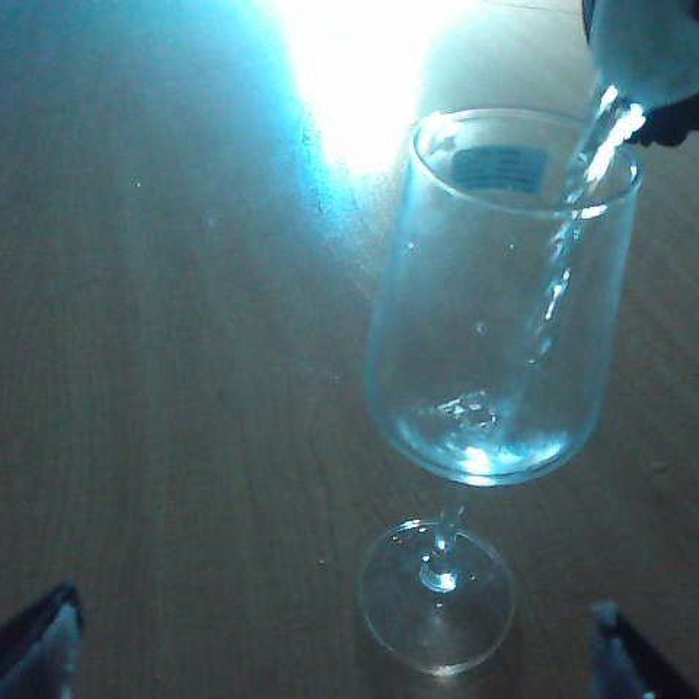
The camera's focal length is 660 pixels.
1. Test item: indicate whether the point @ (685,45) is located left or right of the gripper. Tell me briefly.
Should be right.
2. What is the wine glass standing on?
The wine glass is standing on a wooden surface.
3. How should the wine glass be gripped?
Gently, keeping it upright
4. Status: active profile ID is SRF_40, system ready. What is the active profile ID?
The active profile ID is SRF_40.
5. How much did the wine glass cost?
I can't tell its price from the photo.
